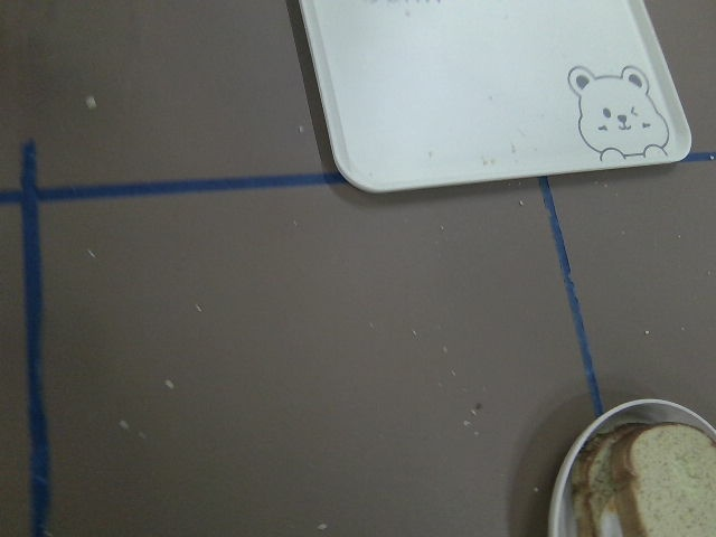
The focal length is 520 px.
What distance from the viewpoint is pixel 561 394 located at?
0.393m

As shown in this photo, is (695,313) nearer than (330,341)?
No

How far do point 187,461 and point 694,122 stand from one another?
524 mm

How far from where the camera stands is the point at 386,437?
13.42 inches

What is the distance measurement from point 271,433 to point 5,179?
0.687ft

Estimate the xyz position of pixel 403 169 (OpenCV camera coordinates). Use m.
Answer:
(0.032, -0.073, 0.374)

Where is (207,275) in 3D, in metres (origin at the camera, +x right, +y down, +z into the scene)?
(-0.092, 0.003, 0.318)

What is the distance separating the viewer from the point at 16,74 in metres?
0.298

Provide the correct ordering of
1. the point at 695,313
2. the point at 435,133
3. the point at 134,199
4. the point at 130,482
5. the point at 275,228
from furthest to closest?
the point at 695,313
the point at 435,133
the point at 275,228
the point at 134,199
the point at 130,482

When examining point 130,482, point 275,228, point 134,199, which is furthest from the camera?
point 275,228

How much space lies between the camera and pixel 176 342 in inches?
12.04

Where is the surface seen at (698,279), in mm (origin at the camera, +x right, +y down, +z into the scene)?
(304, 7, 464)

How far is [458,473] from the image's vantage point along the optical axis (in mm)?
354

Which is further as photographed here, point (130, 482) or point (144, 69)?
point (144, 69)

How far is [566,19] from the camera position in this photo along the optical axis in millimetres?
456

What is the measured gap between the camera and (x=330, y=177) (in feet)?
1.168

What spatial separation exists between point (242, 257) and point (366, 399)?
0.122 m

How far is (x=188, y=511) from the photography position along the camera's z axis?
0.294m

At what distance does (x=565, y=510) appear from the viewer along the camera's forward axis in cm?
35.6

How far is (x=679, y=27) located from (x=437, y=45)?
28.2cm

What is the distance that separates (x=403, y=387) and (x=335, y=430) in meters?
0.054

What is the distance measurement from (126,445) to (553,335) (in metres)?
0.303
